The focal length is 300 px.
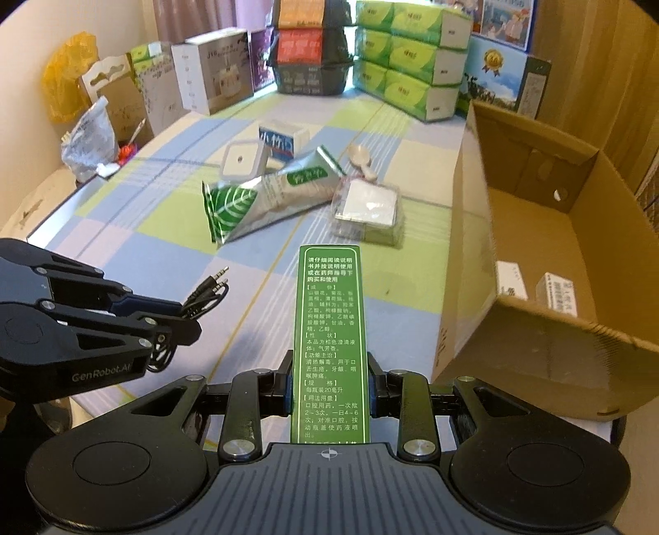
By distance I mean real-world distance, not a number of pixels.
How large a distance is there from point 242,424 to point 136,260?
343mm

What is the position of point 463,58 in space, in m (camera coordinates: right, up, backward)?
(0.264, 0.444, -0.441)

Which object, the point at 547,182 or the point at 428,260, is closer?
the point at 428,260

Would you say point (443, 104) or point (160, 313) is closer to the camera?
point (160, 313)

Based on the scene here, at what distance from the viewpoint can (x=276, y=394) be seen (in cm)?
9.6

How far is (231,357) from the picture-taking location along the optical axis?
0.835ft

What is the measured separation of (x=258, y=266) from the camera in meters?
0.317

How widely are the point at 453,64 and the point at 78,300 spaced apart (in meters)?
0.660

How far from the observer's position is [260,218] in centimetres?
34.5

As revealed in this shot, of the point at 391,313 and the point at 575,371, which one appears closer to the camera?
the point at 575,371

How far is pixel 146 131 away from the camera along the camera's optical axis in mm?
1015

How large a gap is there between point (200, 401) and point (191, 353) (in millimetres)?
199

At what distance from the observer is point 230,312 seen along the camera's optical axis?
0.928 ft

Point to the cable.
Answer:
[206,292]

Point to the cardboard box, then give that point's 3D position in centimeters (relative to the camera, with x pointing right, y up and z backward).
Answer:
(536, 329), at (11.0, -2.4, -13.6)

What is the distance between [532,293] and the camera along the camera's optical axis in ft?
0.957

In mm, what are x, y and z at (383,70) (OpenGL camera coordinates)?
(121, 467, -549)

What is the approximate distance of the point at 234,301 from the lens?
11.42 inches

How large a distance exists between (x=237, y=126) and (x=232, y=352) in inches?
18.77
